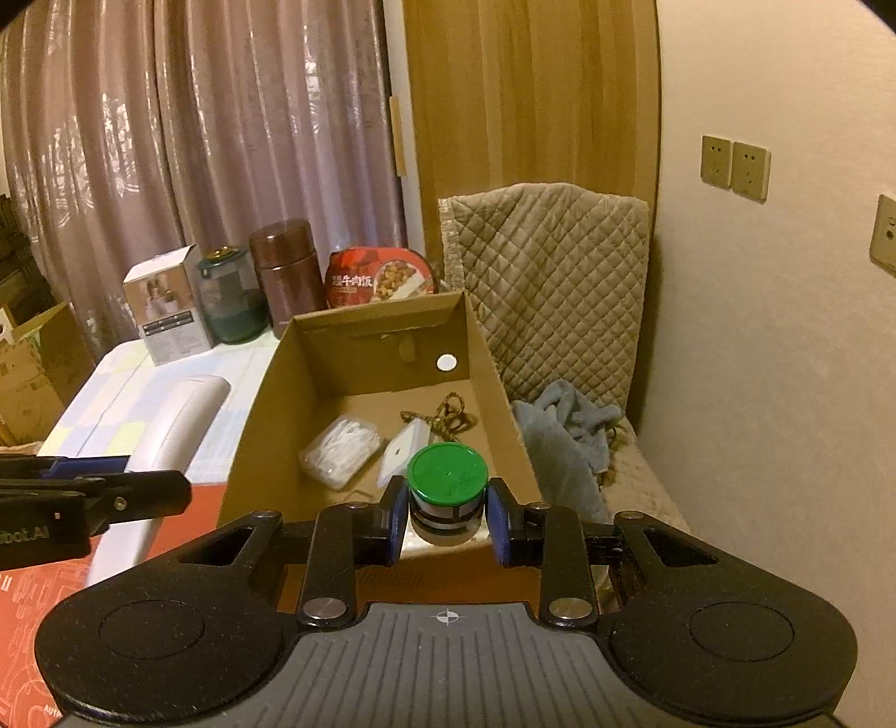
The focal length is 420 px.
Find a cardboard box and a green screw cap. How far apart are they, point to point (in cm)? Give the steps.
Cardboard box: pixel (160, 287), depth ≈ 60.1 cm
Green screw cap: pixel (446, 474), depth ≈ 13.8 cm
Offset in the image plane ≈ 54.4 cm
Depth offset = 60.1 − 13.8 = 46.3 cm
Total distance = √(offset in the image plane² + depth offset²) = √(54.4² + 46.3²) = 71.4 cm
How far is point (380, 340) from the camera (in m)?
0.508
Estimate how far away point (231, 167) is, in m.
1.275
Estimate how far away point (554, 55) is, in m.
0.566
